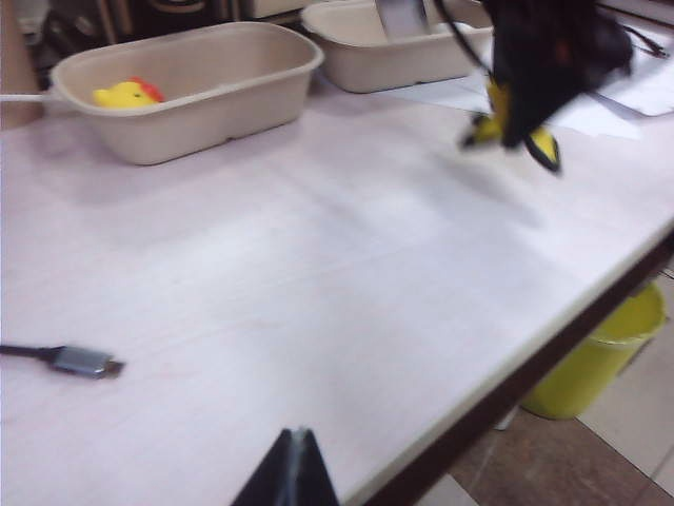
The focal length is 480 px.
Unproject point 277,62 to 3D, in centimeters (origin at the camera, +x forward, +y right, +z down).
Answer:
(41.2, -5.9, -16.4)

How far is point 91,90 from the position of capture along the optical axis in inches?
13.55

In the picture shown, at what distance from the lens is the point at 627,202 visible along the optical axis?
32.4 centimetres

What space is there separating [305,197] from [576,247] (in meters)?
0.170

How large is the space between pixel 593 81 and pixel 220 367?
23.4cm

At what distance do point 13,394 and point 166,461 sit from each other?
7.7cm

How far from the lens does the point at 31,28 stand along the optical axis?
0.498 meters

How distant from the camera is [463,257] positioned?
10.94 inches

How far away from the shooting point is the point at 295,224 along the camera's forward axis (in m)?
0.294

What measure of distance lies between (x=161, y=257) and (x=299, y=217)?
84 mm

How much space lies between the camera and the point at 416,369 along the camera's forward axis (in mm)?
221

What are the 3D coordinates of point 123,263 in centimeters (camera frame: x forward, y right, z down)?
(26.4, -12.2, 0.5)

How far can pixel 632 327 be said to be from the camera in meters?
0.936

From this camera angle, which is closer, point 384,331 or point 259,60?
point 384,331

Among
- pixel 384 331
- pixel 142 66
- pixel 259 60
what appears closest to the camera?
pixel 384 331

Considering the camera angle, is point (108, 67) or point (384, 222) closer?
point (384, 222)

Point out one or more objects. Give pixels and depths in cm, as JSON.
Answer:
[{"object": "yellow bin", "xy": [600, 358], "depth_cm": 86.4}, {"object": "yellow duck", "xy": [124, 95], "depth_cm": 31.9}]

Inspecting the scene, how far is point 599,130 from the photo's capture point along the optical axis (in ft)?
1.306
